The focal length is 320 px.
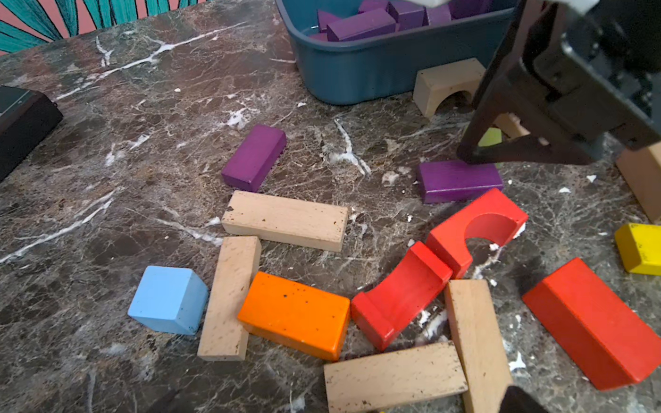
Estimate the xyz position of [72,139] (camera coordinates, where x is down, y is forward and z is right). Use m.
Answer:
(-0.059, 0.315, -0.244)

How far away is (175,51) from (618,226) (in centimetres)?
46.6

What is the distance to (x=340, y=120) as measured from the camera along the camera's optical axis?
1.012ft

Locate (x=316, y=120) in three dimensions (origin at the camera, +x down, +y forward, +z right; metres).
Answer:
(-0.076, 0.310, -0.013)

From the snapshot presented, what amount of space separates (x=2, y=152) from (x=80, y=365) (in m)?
0.205

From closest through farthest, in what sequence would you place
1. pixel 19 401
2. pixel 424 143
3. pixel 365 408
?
1. pixel 365 408
2. pixel 19 401
3. pixel 424 143

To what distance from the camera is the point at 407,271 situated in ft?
0.647

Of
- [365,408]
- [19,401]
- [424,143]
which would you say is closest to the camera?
[365,408]

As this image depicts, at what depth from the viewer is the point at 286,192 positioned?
10.34 inches

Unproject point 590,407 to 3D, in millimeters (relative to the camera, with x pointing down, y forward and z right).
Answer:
(104, 165, 144)

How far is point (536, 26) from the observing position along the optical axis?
5.71 inches

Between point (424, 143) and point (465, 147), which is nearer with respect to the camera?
point (465, 147)

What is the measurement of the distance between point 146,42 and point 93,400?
376 millimetres

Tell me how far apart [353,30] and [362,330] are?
0.252 meters

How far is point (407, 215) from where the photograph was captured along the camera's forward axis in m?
0.242

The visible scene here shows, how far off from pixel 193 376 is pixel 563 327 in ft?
0.719

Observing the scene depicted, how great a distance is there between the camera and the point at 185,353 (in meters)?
0.197

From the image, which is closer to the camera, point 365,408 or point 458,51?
point 365,408

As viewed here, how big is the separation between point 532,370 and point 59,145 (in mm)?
419

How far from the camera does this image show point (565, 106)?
0.138 m

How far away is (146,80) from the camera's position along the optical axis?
362 millimetres

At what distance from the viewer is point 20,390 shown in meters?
0.191

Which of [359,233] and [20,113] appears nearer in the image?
[359,233]
